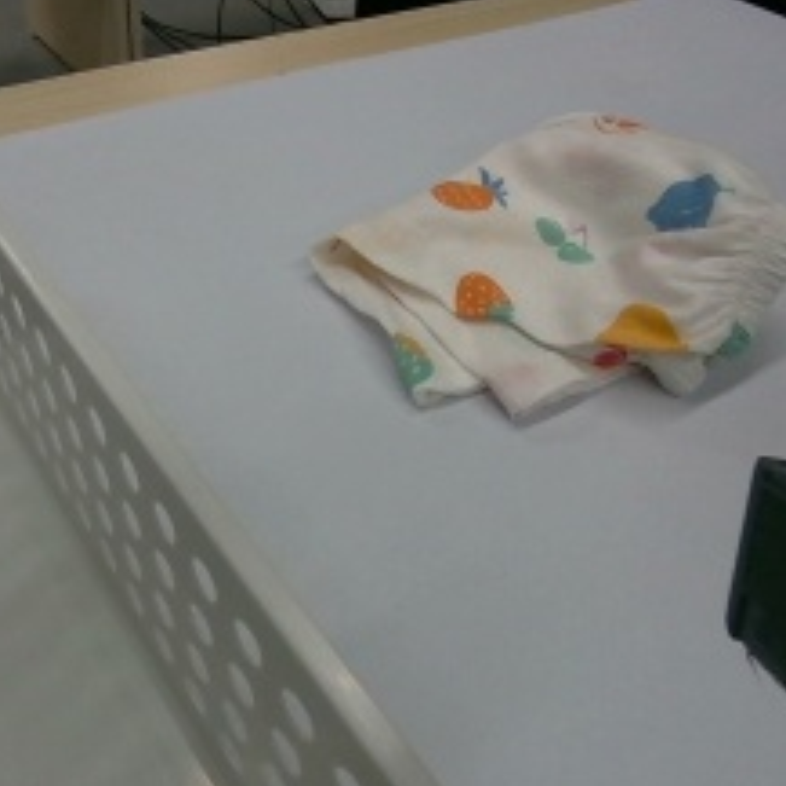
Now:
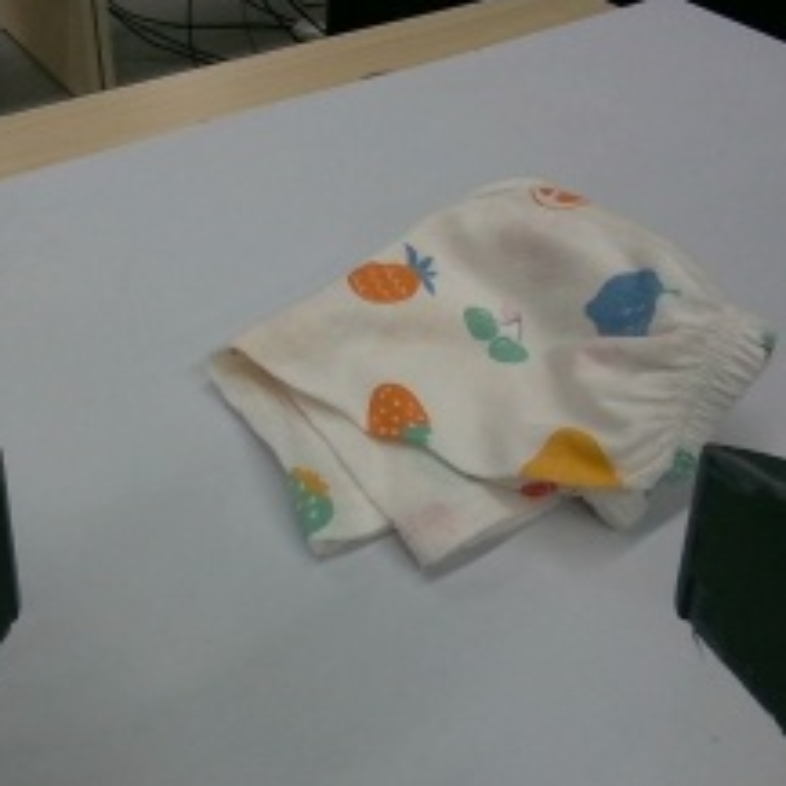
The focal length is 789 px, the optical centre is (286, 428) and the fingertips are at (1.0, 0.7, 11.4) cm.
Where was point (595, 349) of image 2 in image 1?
[659, 241]
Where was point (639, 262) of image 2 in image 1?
[697, 171]
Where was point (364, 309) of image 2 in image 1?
[446, 215]
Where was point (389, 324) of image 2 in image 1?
[470, 228]
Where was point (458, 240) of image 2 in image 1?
[527, 164]
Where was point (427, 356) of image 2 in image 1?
[504, 254]
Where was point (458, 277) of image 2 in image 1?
[527, 195]
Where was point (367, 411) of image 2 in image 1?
[455, 294]
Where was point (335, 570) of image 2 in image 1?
[436, 418]
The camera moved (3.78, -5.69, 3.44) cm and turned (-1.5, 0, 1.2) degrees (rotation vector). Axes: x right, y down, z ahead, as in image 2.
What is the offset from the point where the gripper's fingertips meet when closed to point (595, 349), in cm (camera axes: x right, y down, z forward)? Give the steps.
Same point in image 1: (659, 241)
Lens distortion: small
Corrected for the turn = (659, 241) rotated by (1.5, 0, -1.2) degrees = (657, 211)
Parallax in y = 211 − 349 = -138 px
Pixels from centre = 211 − 428 = -217 px
Depth = (focal length × move down − pixels from centre × move ahead) ÷ parallax = (789 × (-5.69) − (-217) × 3.44) ÷ (-138) = (-4489.41 − (-746.48)) ÷ (-138) = -3742.93 ÷ (-138) = 27.1 cm
Right of the camera = (x − centre x) × depth ÷ focal length = (595 − 286) × 27.1 ÷ 789 = 10.6 cm
Down from the camera = (y − centre y) × depth ÷ focal length = (349 − 428) × 27.1 ÷ 789 = -2.7 cm
Offset = (right, down, depth) − fingertips = (10.6, -2.7, 27.1) − (1.0, 0.7, 11.4) = (9.6, -3.4, 15.7) cm
Between the fingers? no
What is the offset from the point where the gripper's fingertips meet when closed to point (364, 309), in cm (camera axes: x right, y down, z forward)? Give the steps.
Same point in image 1: (446, 215)
Lens distortion: small
Corrected for the turn = (446, 215) rotated by (1.5, 0, -1.2) degrees = (442, 189)
Parallax in y = 189 − 309 = -120 px
Pixels from centre = 189 − 428 = -239 px
Depth = (focal length × move down − pixels from centre × move ahead) ÷ parallax = (789 × (-5.69) − (-239) × 3.44) ÷ (-120) = (-4489.41 − (-822.16)) ÷ (-120) = -3667.25 ÷ (-120) = 30.6 cm
Right of the camera = (x − centre x) × depth ÷ focal length = (364 − 286) × 30.6 ÷ 789 = 3.0 cm
Down from the camera = (y − centre y) × depth ÷ focal length = (309 − 428) × 30.6 ÷ 789 = -4.6 cm
Offset = (right, down, depth) − fingertips = (3.0, -4.6, 30.6) − (1.0, 0.7, 11.4) = (2.0, -5.3, 19.2) cm
Between the fingers? no
